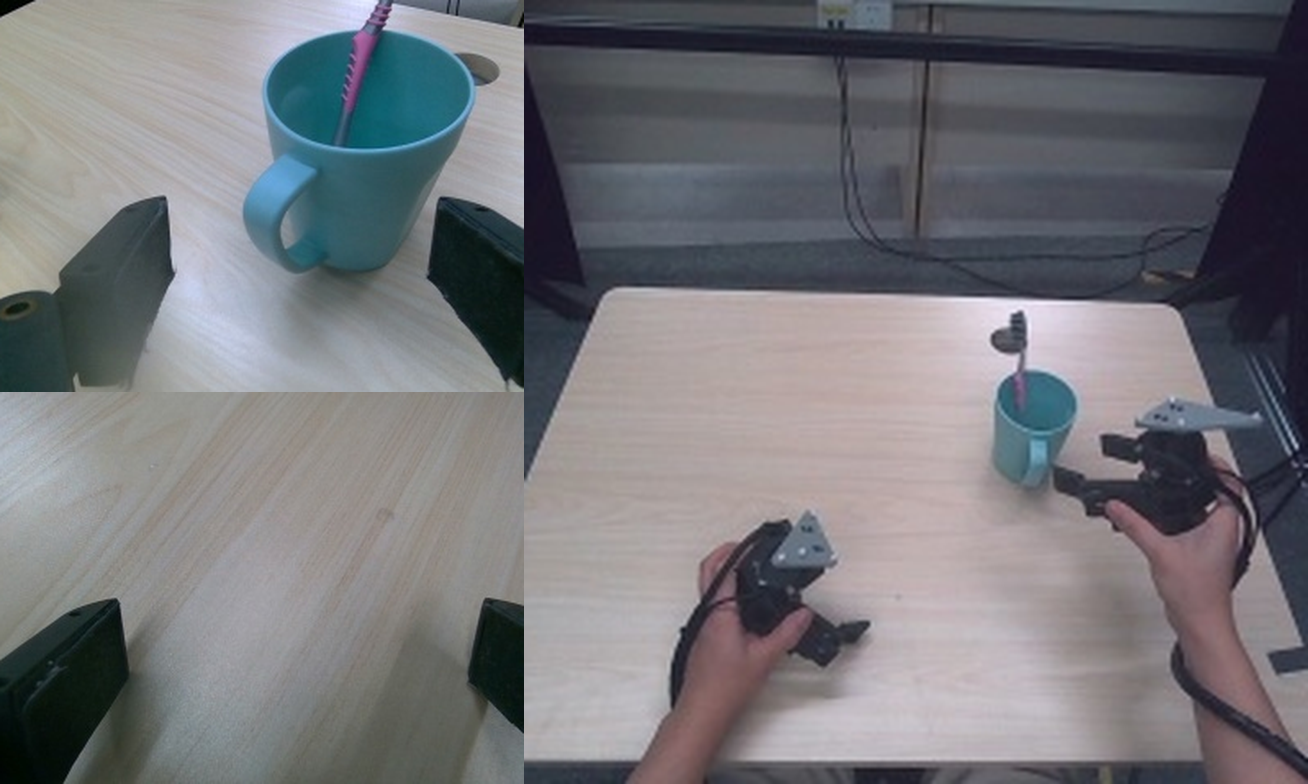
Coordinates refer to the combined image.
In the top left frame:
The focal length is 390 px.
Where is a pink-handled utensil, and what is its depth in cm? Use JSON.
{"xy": [362, 57], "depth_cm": 18.3}
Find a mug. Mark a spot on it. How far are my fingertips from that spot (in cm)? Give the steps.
Where the fingertips would meet: at (296, 219), depth ≈ 11.2 cm
Mug: at (365, 153), depth ≈ 13.6 cm
Ahead = object depth − fingertip depth = 13.6 − 11.2 = 2.4 cm
Right of the fingertips ≈ 2.6 cm
Down from the fingertips ≈ -2.2 cm
Distance = √(ahead² + right² + down²) = √(2.4² + 2.6² + (-2.2)²) = 4.2 cm
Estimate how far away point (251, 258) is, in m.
0.232
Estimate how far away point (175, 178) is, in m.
0.284
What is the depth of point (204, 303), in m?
0.217
